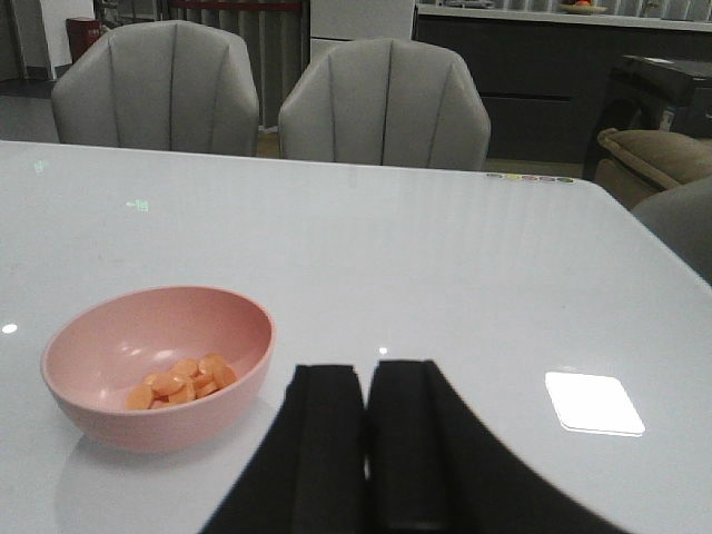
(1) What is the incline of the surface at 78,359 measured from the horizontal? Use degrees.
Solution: 53
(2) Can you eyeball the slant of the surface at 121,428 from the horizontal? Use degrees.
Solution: 76
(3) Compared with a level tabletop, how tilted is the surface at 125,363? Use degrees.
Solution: 65
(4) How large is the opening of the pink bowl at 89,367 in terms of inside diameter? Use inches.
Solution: 5.0
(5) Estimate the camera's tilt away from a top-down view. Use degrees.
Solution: 63
